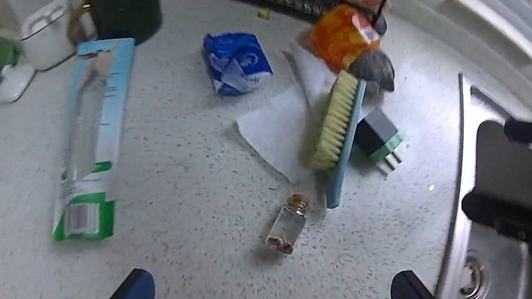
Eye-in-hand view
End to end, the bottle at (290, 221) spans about 43 mm.
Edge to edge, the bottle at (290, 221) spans 20 mm.
